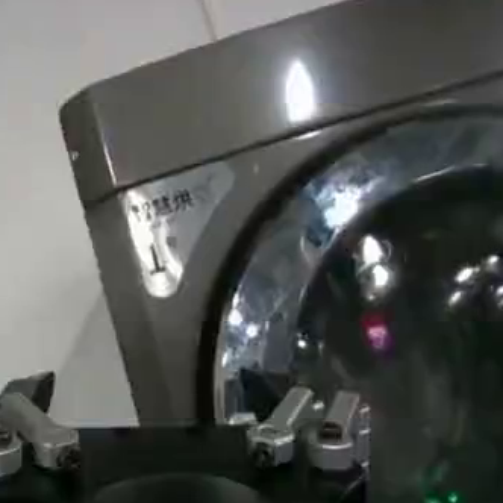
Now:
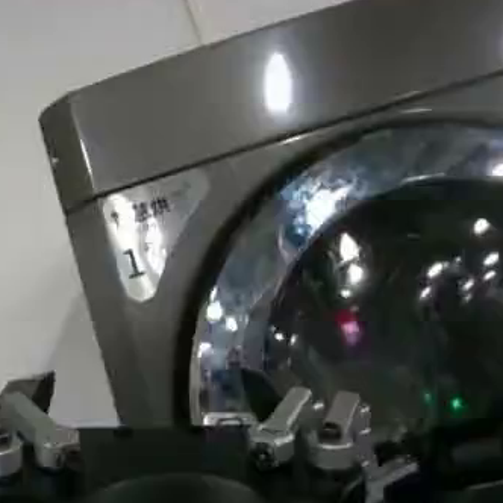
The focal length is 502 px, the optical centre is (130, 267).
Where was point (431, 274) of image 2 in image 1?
[462, 277]
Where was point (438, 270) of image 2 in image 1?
[471, 271]
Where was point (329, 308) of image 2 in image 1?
[355, 311]
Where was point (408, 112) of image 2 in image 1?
[437, 104]
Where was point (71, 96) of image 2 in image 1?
[93, 89]
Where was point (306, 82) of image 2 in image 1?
[330, 75]
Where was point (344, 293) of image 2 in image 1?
[369, 296]
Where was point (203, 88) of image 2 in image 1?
[226, 81]
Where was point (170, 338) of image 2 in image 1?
[192, 339]
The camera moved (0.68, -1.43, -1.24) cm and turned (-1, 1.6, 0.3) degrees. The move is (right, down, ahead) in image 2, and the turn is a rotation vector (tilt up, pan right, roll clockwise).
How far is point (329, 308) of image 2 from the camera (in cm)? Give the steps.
Match in image 1: (355, 311)
Lens distortion: small
Without the rotation = (355, 311) rotated by (1, -1.6, -0.3) degrees = (338, 301)
Parallax in x = 338 − 329 = 9 px, too small to triangulate
Depth by eye ≈ 55.9 cm
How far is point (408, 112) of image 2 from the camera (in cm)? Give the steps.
Match in image 1: (437, 104)
Lens distortion: small
Without the rotation = (437, 104) rotated by (1, -1.6, -0.3) degrees = (419, 95)
Parallax in y = 95 − 112 = -17 px
Pixels from centre = 95 − 267 = -172 px
Depth = (focal length × move down − pixels from centre × move ahead) / parallax = (502 × (-1.43) − (-172) × (-1.24)) / (-17) = (-717.86 − 213.28) / (-17) = -931.14 / (-17) = 54.8 cm
